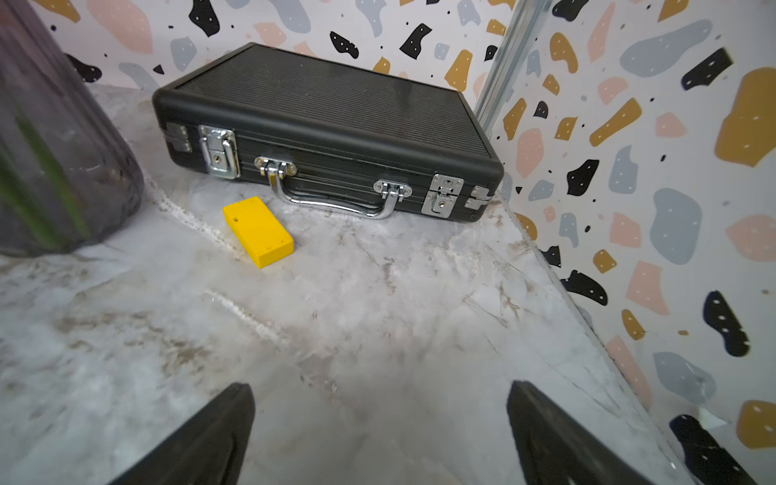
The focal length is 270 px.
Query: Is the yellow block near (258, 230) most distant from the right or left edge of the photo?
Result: right
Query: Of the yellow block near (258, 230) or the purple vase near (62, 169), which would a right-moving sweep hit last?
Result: the yellow block
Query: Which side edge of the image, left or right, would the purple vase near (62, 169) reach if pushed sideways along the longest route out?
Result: right
